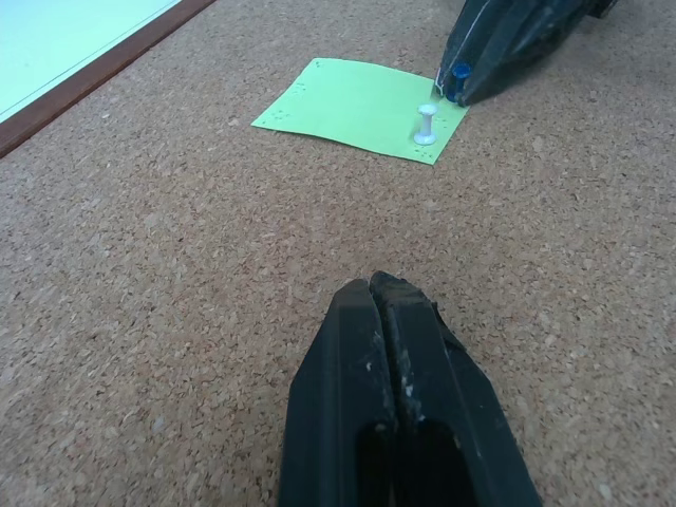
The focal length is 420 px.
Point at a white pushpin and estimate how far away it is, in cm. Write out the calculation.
Location: (426, 136)
Edge pixels: (424, 145), (426, 104)
Apparent size = √((426 − 424)² + (145 − 104)²) = 41 px
Physical size ≈ 1.3 cm
Distance from the camera = focal length × physical size ÷ apparent size = 420 × 1.3 ÷ 41 = 13.3 cm
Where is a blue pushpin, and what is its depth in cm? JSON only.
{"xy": [461, 71], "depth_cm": 14.8}
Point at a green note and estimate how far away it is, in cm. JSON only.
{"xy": [360, 105], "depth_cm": 15.9}
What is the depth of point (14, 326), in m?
0.110
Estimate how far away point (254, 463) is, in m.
0.085
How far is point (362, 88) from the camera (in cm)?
16.6
